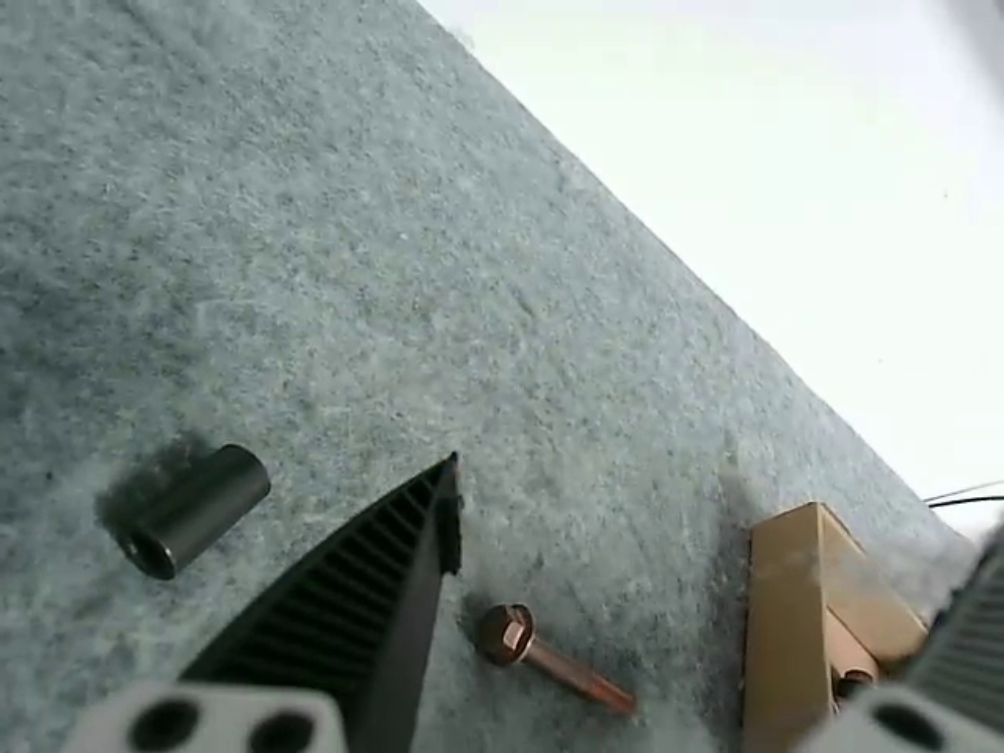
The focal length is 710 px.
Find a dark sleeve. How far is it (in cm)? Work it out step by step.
Location: (193, 509)
Opposite edges: (173, 475), (213, 543)
Span in the image = sqrt((213 - 173)^2 + (543 - 475)^2) = 79 px
Physical span ≈ 1.9 cm
Depth = focal length * physical span / span in the image = 710 * 1.9 / 79 = 17.1 cm
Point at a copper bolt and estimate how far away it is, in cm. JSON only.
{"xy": [552, 661], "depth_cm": 23.0}
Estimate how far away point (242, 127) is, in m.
0.250
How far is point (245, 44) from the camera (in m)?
0.271
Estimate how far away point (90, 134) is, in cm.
20.6
